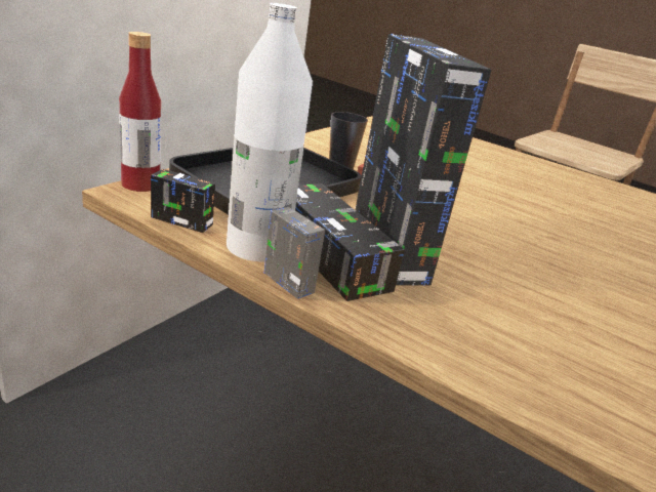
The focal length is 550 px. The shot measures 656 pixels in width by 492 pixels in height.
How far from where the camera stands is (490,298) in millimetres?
734

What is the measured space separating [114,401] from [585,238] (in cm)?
111.0

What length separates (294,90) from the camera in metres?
0.63

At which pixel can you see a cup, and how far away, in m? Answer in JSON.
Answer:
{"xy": [345, 137], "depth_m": 1.036}

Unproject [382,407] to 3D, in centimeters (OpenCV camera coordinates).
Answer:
(14.5, 42.7, 145.4)

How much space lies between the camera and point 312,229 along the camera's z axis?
2.084 feet

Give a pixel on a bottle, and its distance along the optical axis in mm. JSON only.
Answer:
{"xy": [139, 118], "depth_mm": 809}

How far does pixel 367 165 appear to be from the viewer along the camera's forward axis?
842 millimetres

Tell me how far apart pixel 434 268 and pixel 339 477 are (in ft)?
2.36

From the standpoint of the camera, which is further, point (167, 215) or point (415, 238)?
point (167, 215)

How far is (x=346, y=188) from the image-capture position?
0.97 m

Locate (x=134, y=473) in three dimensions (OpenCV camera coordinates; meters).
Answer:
(-0.411, 0.483, 1.168)

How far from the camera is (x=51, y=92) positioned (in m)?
1.09

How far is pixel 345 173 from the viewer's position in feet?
3.38

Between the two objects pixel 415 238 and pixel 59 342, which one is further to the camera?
pixel 59 342

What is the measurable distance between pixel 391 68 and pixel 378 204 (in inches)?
7.44

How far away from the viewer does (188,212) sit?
2.516 feet

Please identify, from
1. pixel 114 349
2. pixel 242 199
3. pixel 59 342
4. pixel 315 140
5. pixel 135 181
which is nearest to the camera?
pixel 242 199

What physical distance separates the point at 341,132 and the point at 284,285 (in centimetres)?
44.9

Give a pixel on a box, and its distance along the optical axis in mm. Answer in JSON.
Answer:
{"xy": [419, 148], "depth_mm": 663}
